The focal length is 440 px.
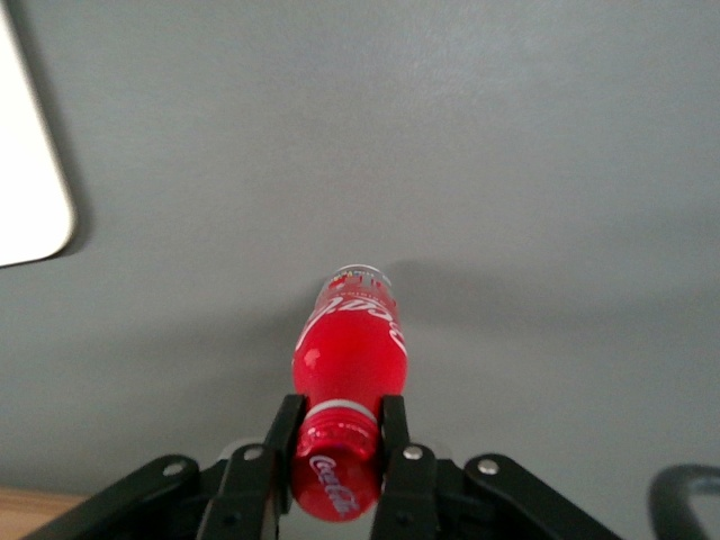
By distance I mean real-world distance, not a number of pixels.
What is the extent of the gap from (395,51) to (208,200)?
17.7 cm

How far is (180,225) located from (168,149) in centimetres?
5.8

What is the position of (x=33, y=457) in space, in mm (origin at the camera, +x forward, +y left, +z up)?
(382, 295, -166)

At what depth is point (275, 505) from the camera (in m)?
0.112

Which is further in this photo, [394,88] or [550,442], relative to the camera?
[550,442]

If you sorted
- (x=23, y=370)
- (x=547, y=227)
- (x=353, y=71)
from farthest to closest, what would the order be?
(x=23, y=370), (x=547, y=227), (x=353, y=71)

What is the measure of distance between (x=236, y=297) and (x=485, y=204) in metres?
0.209

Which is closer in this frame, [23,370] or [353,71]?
[353,71]

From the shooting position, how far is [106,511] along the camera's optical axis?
89 millimetres

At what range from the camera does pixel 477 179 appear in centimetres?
32.8

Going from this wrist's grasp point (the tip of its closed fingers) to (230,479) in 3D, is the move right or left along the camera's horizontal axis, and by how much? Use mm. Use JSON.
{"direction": "left", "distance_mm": 21}

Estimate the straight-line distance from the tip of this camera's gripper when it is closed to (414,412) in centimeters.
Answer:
23.4

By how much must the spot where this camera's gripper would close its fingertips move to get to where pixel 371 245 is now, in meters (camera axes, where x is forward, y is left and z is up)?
(0.185, -0.015, 0.073)

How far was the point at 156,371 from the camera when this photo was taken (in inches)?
14.32

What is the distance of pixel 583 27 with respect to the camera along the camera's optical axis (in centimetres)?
30.3

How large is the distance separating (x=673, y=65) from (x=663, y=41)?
0.75 inches

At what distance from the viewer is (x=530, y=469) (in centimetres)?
38.2

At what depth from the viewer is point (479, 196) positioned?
33.1 cm

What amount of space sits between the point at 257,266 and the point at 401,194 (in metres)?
0.126

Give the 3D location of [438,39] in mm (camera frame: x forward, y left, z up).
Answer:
(306, -52, 164)

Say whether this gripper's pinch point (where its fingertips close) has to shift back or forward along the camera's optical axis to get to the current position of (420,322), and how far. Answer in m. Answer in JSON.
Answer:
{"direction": "forward", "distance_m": 0.199}

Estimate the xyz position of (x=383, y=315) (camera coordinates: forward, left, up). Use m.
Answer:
(0.195, -0.008, -0.020)

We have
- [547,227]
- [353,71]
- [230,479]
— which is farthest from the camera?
[547,227]

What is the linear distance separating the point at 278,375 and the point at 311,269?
9.6 cm

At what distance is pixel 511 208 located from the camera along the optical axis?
333 millimetres

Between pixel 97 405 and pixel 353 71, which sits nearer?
pixel 353 71

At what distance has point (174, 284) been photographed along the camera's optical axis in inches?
13.66
